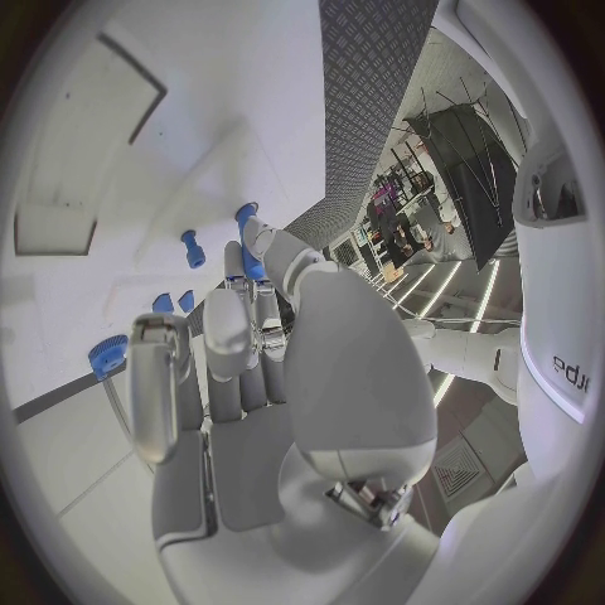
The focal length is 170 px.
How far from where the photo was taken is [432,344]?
0.347 metres

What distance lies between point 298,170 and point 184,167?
0.099 m

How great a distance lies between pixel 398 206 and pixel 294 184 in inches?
102.39

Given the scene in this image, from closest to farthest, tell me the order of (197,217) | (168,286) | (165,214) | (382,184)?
1. (165,214)
2. (197,217)
3. (168,286)
4. (382,184)

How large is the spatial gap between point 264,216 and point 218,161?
85 millimetres

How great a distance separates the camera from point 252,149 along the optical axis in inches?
3.45

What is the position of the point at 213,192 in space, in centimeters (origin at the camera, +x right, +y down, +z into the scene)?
(-5.4, -5.8, 9.5)

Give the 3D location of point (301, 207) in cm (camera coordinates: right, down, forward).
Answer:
(0.8, -9.9, 20.8)

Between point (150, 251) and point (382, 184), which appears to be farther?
point (382, 184)

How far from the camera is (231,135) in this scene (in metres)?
0.070

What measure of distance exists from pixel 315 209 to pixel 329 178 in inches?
2.57

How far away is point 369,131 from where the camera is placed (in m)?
0.132

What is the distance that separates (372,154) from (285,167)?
0.461 ft

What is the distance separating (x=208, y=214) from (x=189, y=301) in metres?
0.115

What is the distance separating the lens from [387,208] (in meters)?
2.098

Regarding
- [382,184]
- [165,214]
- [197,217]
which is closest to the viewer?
[165,214]

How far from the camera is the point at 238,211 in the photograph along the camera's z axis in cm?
12.9

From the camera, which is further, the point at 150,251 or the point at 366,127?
the point at 366,127

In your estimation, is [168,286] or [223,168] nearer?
[223,168]

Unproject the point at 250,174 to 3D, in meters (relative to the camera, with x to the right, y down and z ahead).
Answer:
(-0.033, -0.073, 0.105)

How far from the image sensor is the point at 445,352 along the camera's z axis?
0.318 meters

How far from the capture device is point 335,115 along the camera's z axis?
100 millimetres

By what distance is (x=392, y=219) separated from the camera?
7.004 feet
